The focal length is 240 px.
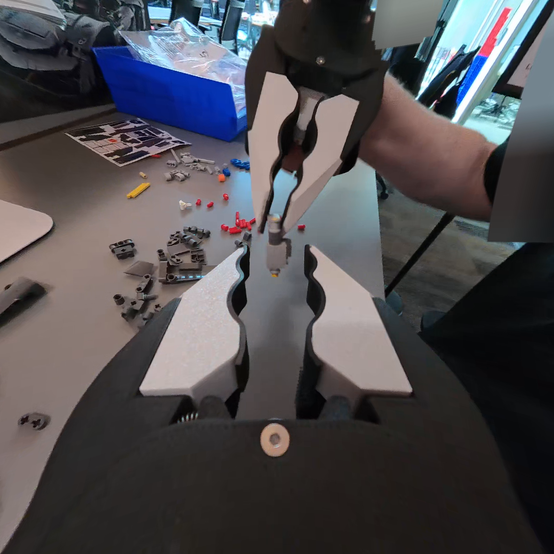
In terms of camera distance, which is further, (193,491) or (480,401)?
(480,401)

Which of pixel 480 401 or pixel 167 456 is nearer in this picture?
pixel 167 456

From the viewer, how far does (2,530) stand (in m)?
0.129

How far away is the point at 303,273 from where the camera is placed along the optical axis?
0.289 meters

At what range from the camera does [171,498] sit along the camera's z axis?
0.042 m

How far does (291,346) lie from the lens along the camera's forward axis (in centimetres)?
22.4

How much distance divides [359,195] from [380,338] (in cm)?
42.1

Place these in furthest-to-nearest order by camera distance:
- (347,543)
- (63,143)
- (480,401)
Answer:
(63,143), (480,401), (347,543)

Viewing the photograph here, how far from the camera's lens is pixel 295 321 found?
24.2cm

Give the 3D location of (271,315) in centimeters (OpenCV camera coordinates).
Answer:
(-0.5, 3.9, 24.3)

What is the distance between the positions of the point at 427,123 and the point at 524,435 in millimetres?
289

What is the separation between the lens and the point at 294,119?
164 mm

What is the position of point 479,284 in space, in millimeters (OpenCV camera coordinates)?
(226, 9, 268)

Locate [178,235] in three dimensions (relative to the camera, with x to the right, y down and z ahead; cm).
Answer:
(-12.0, -5.0, 29.0)

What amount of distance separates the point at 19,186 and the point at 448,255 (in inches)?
81.51

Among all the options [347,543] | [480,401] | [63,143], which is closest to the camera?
[347,543]

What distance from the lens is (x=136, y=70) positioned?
444 millimetres

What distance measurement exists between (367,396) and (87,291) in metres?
0.262

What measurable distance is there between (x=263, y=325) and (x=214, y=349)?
16.2cm

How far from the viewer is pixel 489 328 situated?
21.9 cm

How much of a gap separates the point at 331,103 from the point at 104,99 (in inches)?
24.82

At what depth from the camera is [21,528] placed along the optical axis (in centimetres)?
4.2

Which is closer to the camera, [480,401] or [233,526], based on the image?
[233,526]
